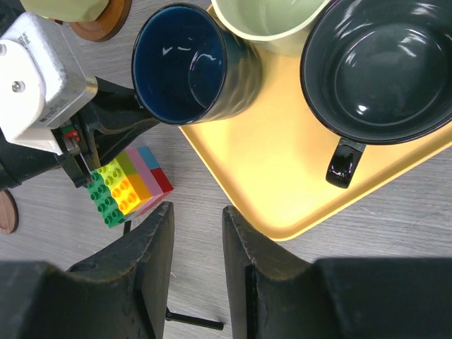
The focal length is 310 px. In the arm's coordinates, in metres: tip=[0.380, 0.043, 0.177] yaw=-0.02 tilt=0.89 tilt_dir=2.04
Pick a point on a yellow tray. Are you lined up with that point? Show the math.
Yellow tray: at (263, 150)
Going straight down, the gripper lands at: (284, 174)
Gap right in the image ≈ -0.020 m
Gap up in the image ≈ 0.023 m
Image right, in the arm's axes = (cos(yaw), sin(yaw)) = (cos(-0.02), sin(-0.02)) = (1.000, -0.020)
Image up, in the arm's axes = (-sin(yaw), cos(yaw)) = (0.020, 1.000)
Move = gap right × image right + gap up × image up = -0.020 × (1.000, -0.020) + 0.023 × (0.020, 1.000) = (-0.020, 0.023) m
Target = tip + move = (0.380, 0.043) + (-0.020, 0.023) = (0.360, 0.066) m
Length of the move = √((-0.020)² + 0.023²) = 0.030 m
Lined up (within 0.02 m)? 0.030 ≥ 0.02, so no
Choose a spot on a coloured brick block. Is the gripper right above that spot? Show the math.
Coloured brick block: at (131, 193)
Going straight down, the gripper lands at: (284, 174)
Gap right in the image ≈ -0.147 m
Gap up in the image ≈ -0.024 m
Image right, in the arm's axes = (cos(yaw), sin(yaw)) = (cos(-0.02), sin(-0.02)) = (1.000, -0.020)
Image up, in the arm's axes = (-sin(yaw), cos(yaw)) = (0.020, 1.000)
Move = gap right × image right + gap up × image up = -0.147 × (1.000, -0.020) + (-0.024) × (0.020, 1.000) = (-0.147, -0.021) m
Target = tip + move = (0.380, 0.043) + (-0.147, -0.021) = (0.233, 0.022) m
Length of the move = √((-0.147)² + (-0.021)²) = 0.148 m
Lined up (within 0.02 m)? 0.148 ≥ 0.02, so no
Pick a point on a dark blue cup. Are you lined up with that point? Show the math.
Dark blue cup: at (197, 68)
Going straight down, the gripper lands at: (284, 174)
Gap right in the image ≈ -0.082 m
Gap up in the image ≈ 0.101 m
Image right, in the arm's axes = (cos(yaw), sin(yaw)) = (cos(-0.02), sin(-0.02)) = (1.000, -0.020)
Image up, in the arm's axes = (-sin(yaw), cos(yaw)) = (0.020, 1.000)
Move = gap right × image right + gap up × image up = -0.082 × (1.000, -0.020) + 0.101 × (0.020, 1.000) = (-0.080, 0.103) m
Target = tip + move = (0.380, 0.043) + (-0.080, 0.103) = (0.300, 0.146) m
Length of the move = √((-0.080)² + 0.103²) = 0.130 m
Lined up (within 0.02 m)? 0.130 ≥ 0.02, so no
